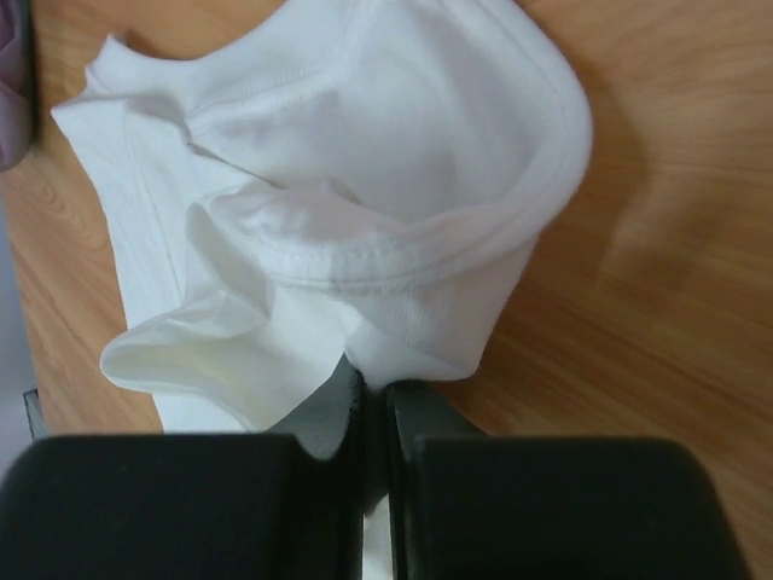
Robot, how far are your fingertips from the white cloth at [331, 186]?
=> 53 mm in a straight line.
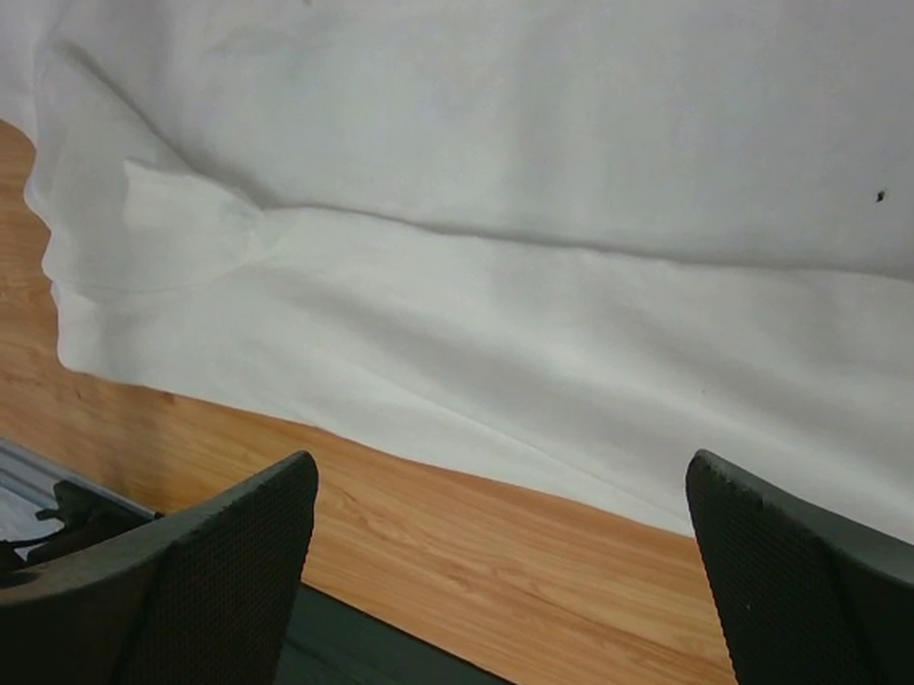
Robot, how far are your fingertips from the white cloth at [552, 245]?
=> 132 mm in a straight line.
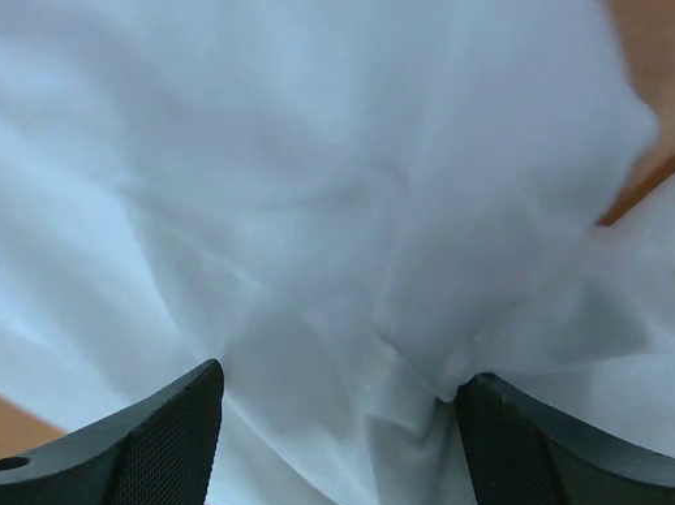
Robot, how far are your fingertips from the white cloth at [342, 201]?
=> 51 mm in a straight line.
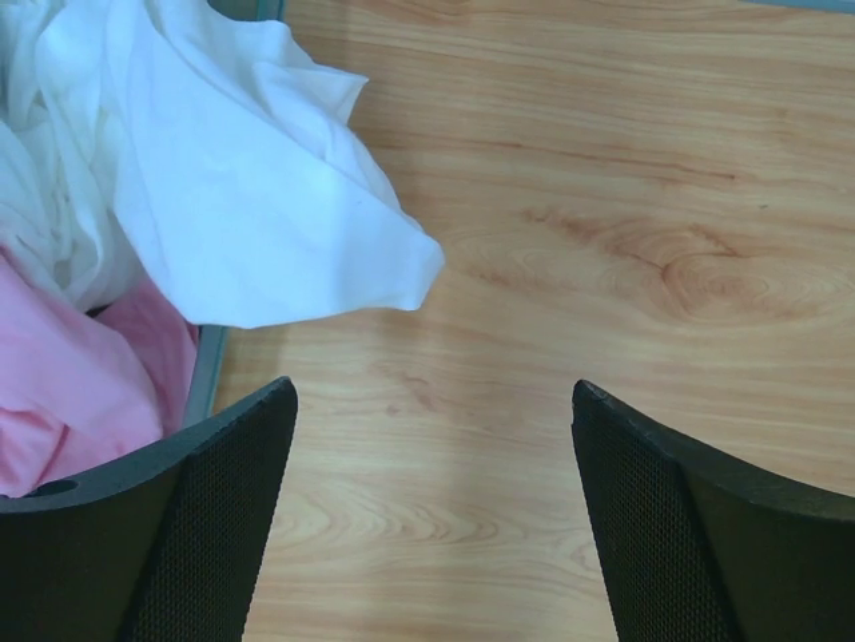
Robot, how far are your fingertips from the white cloth at [259, 214]?
=> 103 mm in a straight line.
